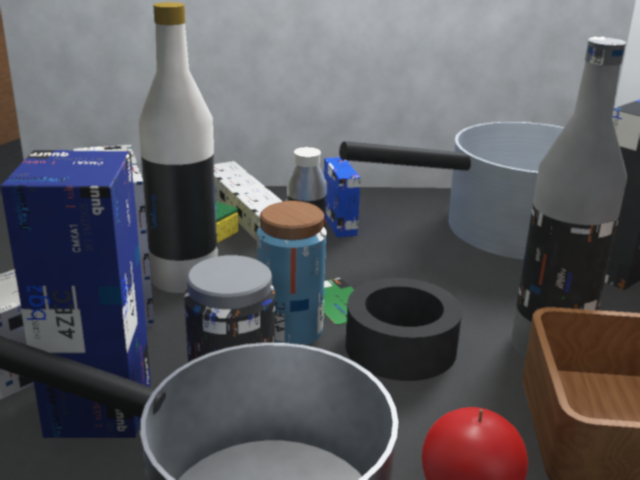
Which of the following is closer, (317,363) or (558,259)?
(317,363)

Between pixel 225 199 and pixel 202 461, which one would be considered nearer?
pixel 202 461

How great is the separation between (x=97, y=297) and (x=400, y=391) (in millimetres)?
285

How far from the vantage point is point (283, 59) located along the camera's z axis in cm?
127.3

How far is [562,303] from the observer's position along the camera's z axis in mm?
702

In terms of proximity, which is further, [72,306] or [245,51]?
[245,51]

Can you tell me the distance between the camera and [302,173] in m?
0.880

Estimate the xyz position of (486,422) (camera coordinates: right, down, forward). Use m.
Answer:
(0.119, 0.131, 0.546)

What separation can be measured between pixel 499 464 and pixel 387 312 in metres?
0.271

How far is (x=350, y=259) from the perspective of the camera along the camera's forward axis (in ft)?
3.023

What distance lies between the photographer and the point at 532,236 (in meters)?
0.706

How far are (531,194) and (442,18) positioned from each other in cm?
47.7

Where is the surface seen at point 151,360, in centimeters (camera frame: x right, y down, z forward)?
(-16.0, 11.4, 72.3)

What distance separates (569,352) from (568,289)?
0.062 meters

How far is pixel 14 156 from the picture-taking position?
12.627ft

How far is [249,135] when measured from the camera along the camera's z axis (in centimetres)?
132.9

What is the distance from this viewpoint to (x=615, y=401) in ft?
2.233
